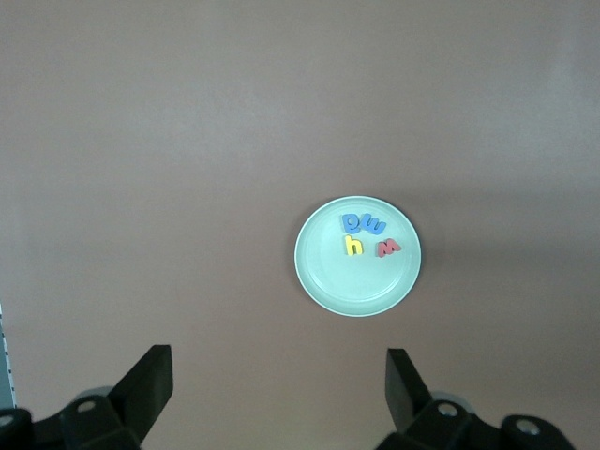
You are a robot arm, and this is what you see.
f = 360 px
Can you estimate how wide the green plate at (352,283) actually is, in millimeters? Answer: Around 200 millimeters across.
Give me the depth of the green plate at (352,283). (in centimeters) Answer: That's 61.2 centimeters.
